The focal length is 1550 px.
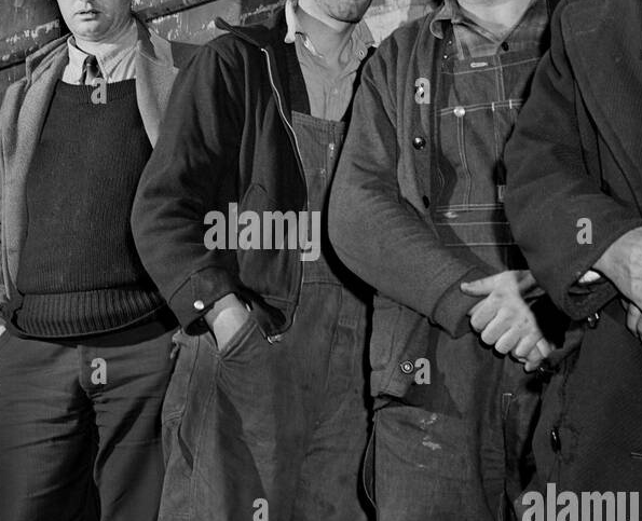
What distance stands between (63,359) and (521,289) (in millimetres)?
1519

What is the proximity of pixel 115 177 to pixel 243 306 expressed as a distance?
2.66 feet

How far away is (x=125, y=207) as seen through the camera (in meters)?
4.16

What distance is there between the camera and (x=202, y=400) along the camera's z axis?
361cm

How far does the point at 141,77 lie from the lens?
14.0 ft

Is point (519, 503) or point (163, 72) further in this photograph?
point (163, 72)

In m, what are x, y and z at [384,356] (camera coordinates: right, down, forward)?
(0.13, 0.20, 3.19)

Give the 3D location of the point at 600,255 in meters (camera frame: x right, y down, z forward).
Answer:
(0.47, -0.01, 2.63)

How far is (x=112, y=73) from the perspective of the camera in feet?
14.2

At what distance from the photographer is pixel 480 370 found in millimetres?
3090

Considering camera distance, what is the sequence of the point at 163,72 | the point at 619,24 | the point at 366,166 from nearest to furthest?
the point at 619,24 → the point at 366,166 → the point at 163,72

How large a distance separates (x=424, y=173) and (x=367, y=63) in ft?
1.10

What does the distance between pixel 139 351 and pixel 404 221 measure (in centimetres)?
112

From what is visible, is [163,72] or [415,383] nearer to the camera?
[415,383]

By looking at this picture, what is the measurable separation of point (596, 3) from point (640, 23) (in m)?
0.12

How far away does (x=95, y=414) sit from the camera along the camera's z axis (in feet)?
13.4

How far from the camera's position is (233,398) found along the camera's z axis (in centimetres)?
357

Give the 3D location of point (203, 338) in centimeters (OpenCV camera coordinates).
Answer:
(-28, 18, 365)

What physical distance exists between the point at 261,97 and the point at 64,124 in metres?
0.76

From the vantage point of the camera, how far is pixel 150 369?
4.02 m

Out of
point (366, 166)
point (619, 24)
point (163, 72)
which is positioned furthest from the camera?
point (163, 72)

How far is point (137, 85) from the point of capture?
4264mm

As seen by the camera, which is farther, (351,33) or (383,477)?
(351,33)
